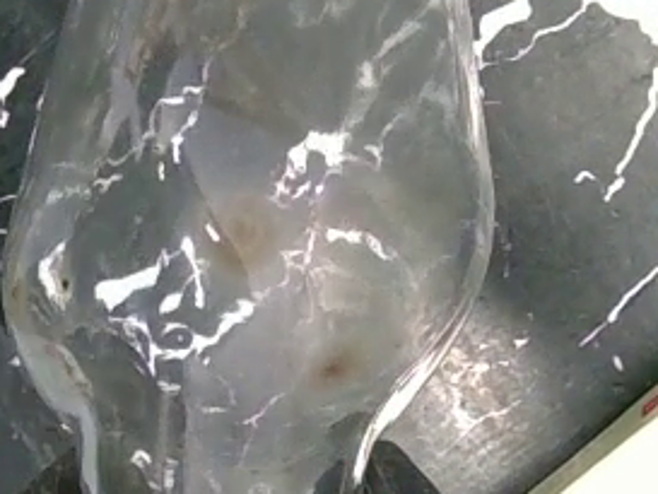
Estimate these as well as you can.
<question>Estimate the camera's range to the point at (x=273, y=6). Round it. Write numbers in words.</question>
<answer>twelve centimetres</answer>
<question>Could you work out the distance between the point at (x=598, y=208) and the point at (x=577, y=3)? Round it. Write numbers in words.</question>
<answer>five centimetres</answer>
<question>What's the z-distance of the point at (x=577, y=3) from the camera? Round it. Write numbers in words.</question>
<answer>twenty-seven centimetres</answer>
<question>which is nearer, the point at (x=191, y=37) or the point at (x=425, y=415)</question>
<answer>the point at (x=191, y=37)</answer>
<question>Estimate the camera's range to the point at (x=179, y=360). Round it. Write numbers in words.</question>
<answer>eleven centimetres</answer>
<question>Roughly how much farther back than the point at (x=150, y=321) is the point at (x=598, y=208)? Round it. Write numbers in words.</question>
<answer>seventeen centimetres</answer>
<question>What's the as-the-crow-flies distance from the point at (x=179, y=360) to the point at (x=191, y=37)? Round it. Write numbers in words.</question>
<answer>four centimetres</answer>
